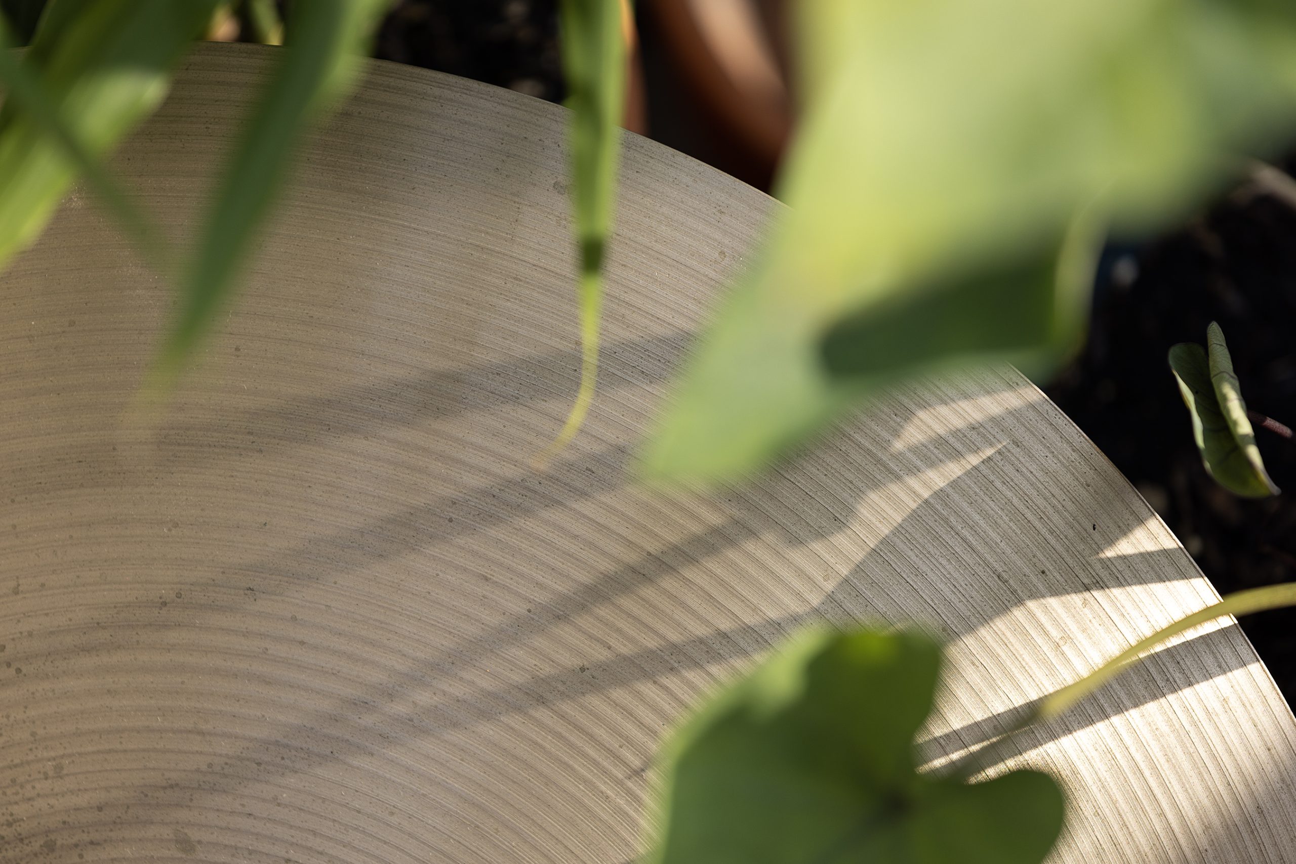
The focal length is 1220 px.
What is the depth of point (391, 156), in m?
0.274
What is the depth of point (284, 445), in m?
0.268
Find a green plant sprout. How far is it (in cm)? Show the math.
Position in the image: (1220, 416)
Edge pixels: (1192, 342), (1250, 497)
Size in the image = √((1250 − 1192)² + (497 − 342)²) = 165 px
Actual size ≈ 3.5 cm
Depth = focal length × actual size ÷ size in the image = 1220 × 3.5 ÷ 165 = 25.9 cm
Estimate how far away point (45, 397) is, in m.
0.270
